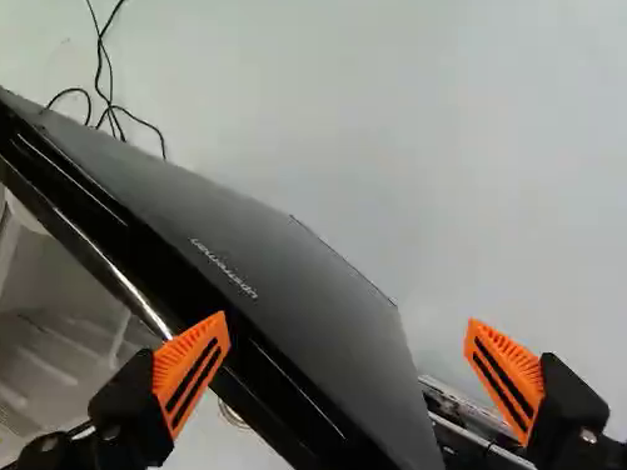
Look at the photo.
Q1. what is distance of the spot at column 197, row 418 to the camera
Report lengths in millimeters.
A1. 985 mm

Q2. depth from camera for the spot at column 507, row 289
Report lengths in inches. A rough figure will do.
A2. 32 in

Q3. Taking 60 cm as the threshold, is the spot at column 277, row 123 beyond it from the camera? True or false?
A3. True

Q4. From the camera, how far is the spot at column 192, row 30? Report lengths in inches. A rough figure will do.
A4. 45 in

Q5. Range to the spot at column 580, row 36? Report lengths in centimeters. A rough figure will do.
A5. 84 cm

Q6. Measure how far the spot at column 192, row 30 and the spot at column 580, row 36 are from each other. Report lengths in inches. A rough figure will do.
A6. 49 in

